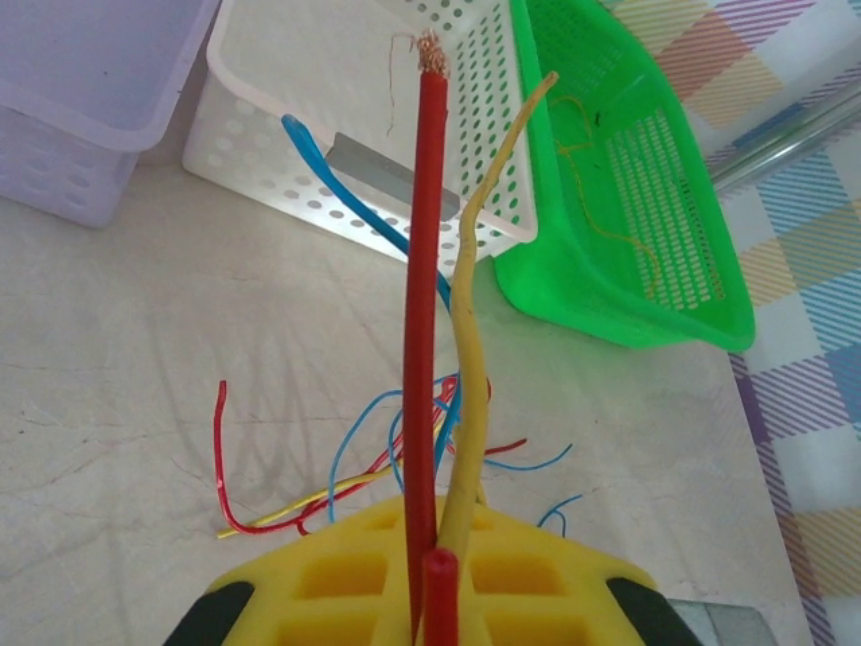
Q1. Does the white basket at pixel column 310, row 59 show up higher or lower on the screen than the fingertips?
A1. Higher

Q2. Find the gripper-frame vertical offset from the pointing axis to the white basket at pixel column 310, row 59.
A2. 7.8cm up

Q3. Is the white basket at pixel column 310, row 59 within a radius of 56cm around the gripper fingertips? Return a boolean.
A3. True

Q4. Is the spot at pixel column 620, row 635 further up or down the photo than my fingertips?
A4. Down

